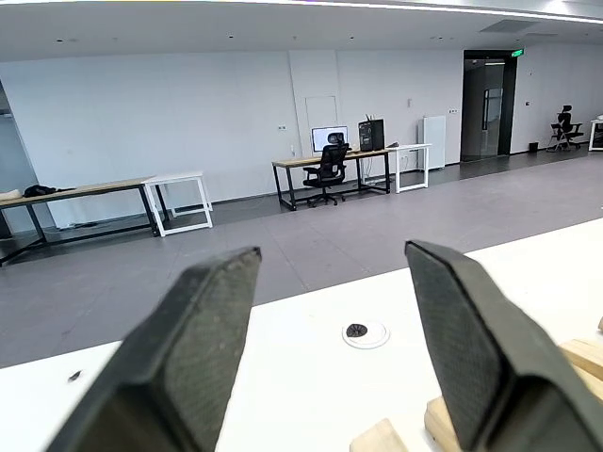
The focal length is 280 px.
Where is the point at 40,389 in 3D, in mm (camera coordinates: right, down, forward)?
(-312, 170, 325)

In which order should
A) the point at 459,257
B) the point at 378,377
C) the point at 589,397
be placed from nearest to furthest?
the point at 589,397 → the point at 459,257 → the point at 378,377

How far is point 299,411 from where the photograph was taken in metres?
0.263

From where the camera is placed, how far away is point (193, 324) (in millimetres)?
62

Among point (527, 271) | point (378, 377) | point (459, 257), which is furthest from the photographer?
point (527, 271)

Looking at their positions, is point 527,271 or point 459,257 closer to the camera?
point 459,257

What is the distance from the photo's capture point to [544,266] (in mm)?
446

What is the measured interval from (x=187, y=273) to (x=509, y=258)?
55.1 cm

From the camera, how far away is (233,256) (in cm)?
8.4

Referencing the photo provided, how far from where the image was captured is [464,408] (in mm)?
67

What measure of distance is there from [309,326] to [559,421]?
34.0 centimetres

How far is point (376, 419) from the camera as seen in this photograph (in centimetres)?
24.9

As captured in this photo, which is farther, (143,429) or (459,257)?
(459,257)

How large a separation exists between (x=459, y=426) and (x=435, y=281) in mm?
36

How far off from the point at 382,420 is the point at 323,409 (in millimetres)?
53

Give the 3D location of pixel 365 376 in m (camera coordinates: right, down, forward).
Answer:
(0.056, 0.137, 0.292)

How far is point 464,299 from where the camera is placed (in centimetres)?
6.5

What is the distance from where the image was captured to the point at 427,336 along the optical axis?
3.45 inches

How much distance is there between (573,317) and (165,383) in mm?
440

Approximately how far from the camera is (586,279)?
39.8 centimetres

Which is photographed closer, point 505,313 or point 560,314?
point 505,313

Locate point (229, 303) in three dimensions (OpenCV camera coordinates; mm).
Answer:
(-22, 17, 77)
